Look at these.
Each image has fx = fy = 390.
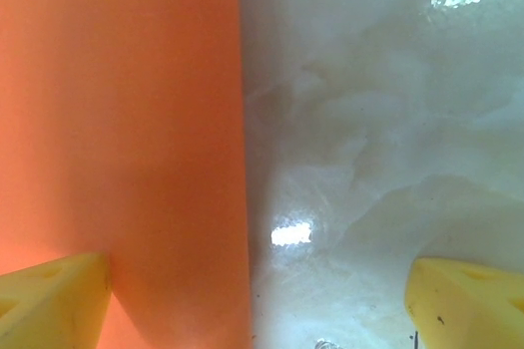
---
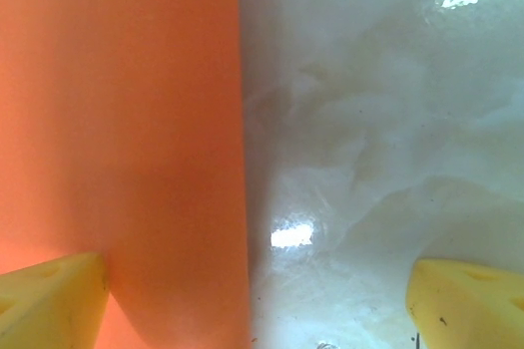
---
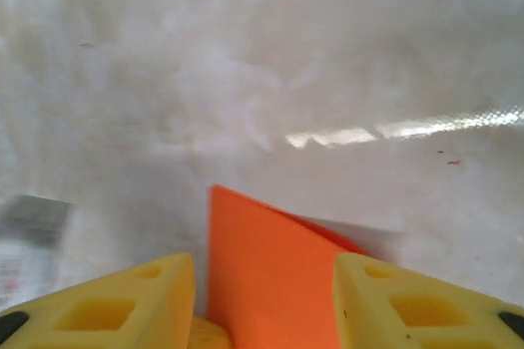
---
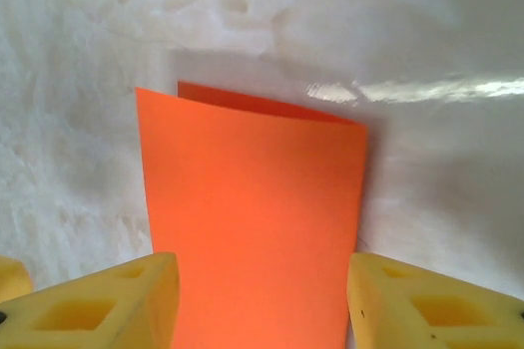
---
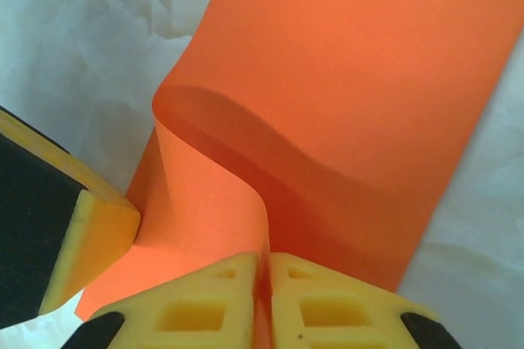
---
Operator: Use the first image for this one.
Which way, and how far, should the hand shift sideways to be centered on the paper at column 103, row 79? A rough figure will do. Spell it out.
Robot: Thirty-six millimetres to the left.
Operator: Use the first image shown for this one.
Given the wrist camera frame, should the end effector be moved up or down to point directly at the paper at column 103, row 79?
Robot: Up.
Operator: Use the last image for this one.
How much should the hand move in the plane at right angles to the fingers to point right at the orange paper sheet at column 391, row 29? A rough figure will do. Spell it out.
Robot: Thirty-seven millimetres to the right; forty-eight millimetres up.
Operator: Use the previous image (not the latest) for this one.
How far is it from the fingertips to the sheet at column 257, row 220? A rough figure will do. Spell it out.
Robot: Forty-two millimetres.
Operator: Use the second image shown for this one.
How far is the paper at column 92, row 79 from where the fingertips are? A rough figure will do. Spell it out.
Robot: Sixty millimetres.
